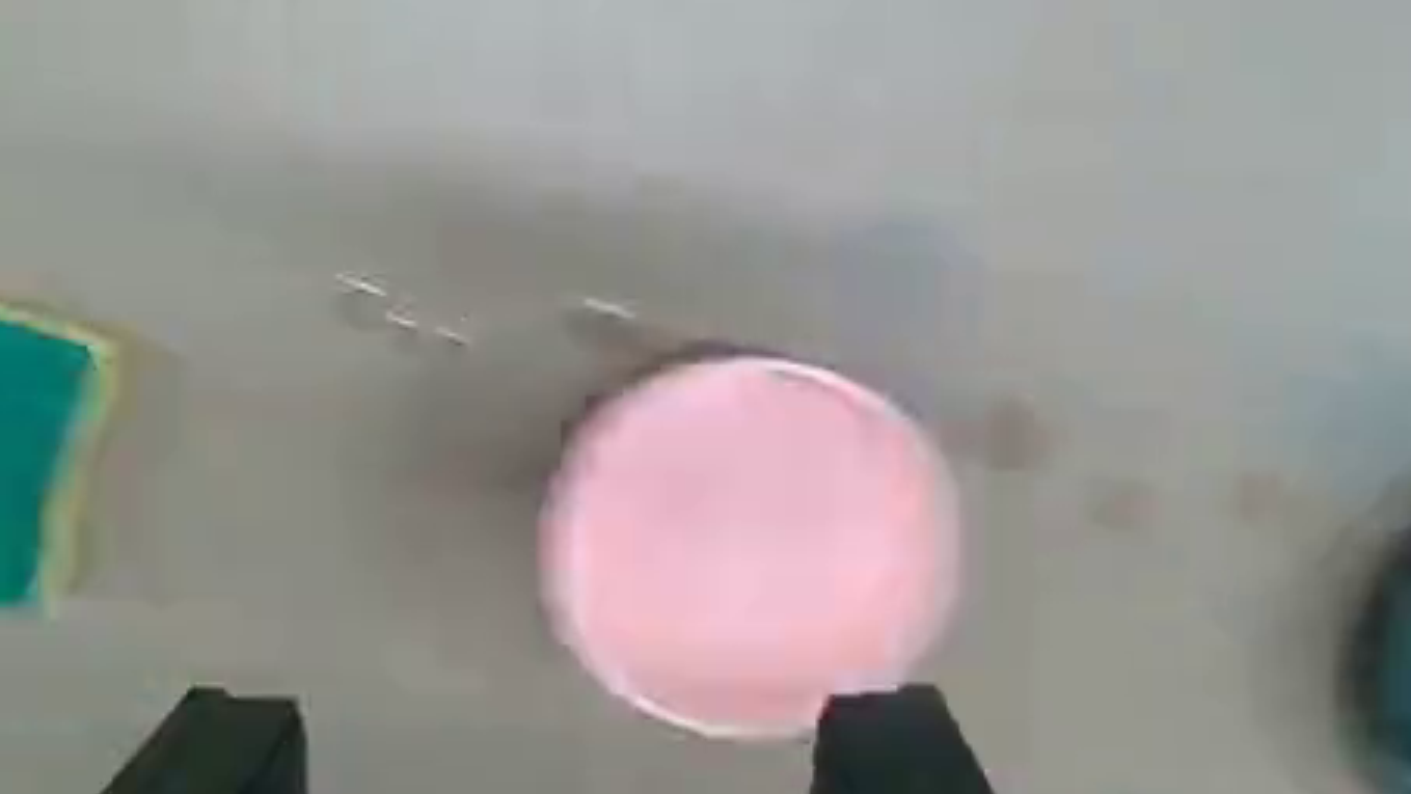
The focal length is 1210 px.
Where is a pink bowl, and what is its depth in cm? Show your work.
Pixel: (749, 537)
Endpoints: (540, 546), (954, 546)
Span in pixels = 954 − 540 = 414 px
Real span ≈ 15.3 cm
Depth = focal length × real span ÷ span in pixels = 1210 × 15.3 ÷ 414 = 44.7 cm
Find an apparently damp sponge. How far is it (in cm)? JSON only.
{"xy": [1, 390], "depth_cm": 43.0}
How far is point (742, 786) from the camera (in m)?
0.48
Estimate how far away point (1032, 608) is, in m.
0.47
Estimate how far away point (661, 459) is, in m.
0.43
